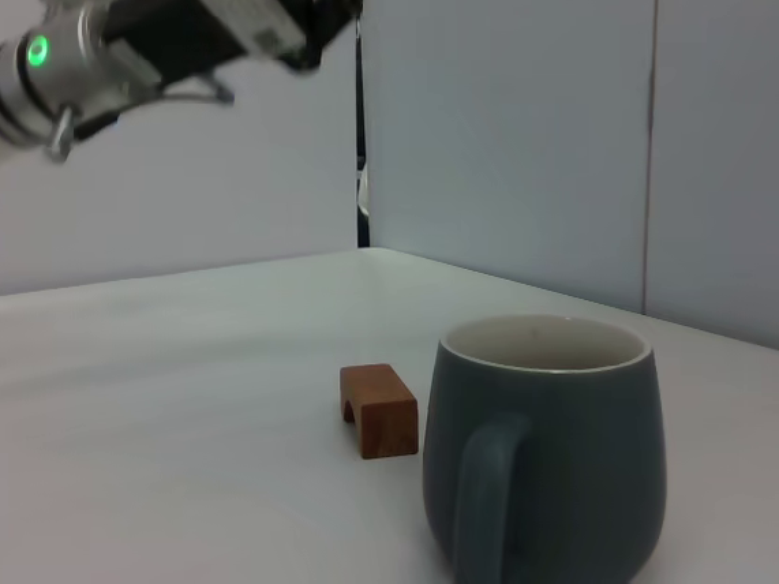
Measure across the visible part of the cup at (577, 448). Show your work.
Actual size ≈ 8.6 cm
Edge pixels: (423, 448), (665, 448)
Size in pixels = 665 − 423 = 242 px
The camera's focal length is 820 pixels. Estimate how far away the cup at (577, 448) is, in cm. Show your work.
Depth = focal length × actual size ÷ size in pixels = 820 × 8.6 ÷ 242 = 29.1 cm
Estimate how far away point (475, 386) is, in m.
0.282
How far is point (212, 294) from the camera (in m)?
0.804
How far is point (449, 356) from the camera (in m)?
0.295
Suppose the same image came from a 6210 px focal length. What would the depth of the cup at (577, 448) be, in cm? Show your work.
Depth = focal length × actual size ÷ size in pixels = 6210 × 8.6 ÷ 242 = 220.7 cm
